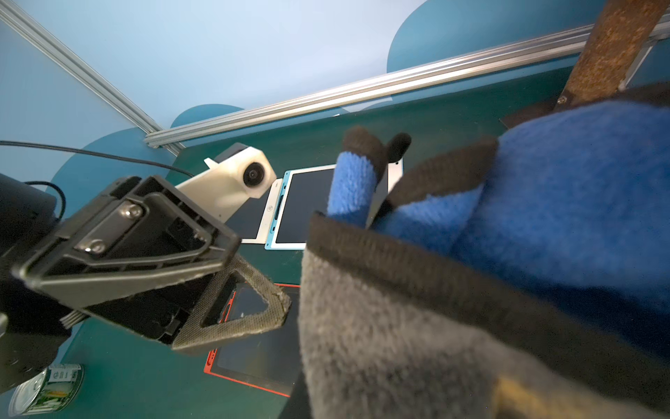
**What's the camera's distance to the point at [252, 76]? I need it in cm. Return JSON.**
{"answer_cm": 59.5}

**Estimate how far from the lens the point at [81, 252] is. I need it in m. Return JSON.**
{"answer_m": 0.112}

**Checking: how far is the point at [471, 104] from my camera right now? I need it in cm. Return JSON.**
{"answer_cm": 49.7}

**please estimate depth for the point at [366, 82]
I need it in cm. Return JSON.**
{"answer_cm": 53.6}

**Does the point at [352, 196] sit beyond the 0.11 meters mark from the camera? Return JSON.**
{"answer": false}

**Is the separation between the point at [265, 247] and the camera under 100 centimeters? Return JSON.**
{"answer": true}

